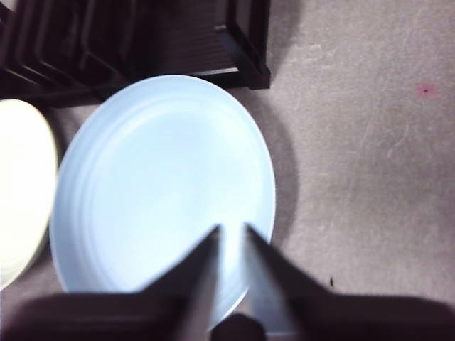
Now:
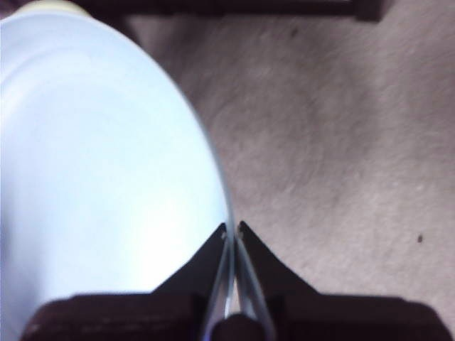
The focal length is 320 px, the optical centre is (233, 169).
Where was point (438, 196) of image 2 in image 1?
[339, 234]
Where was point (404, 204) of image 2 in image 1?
[311, 247]
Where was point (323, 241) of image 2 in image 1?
[243, 297]
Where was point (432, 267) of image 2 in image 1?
hidden
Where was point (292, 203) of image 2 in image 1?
hidden
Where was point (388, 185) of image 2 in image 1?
[294, 228]
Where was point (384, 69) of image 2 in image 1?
[277, 125]
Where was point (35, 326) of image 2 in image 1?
on the gripper
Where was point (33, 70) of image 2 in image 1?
out of view
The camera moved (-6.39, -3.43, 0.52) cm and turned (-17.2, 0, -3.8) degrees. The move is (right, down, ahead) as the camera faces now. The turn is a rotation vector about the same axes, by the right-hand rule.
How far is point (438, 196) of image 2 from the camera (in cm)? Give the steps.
Same point in image 1: (339, 234)
Lens distortion: small
Without the rotation = (339, 234) rotated by (17.2, 0, 3.8) degrees = (336, 144)
Parallax in x = 336 - 438 = -102 px
Pixels from centre = 336 - 233 = 103 px
Depth = (focal length * move right - pixels from centre * move ahead) / parallax = (320 * (-6.39) - 103 * 0.52) / (-102) = (-2044.8 - 53.56) / (-102) = -2098.36 / (-102) = 20.6 cm
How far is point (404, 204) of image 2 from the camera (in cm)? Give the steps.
Same point in image 1: (311, 247)
Lens distortion: small
Without the rotation = (311, 247) rotated by (17.2, 0, 3.8) degrees = (307, 154)
Parallax in x = 307 - 404 = -97 px
Pixels from centre = 307 - 233 = 74 px
Depth = (focal length * move right - pixels from centre * move ahead) / parallax = (320 * (-6.39) - 74 * 0.52) / (-97) = (-2044.8 - 38.48) / (-97) = -2083.28 / (-97) = 21.5 cm
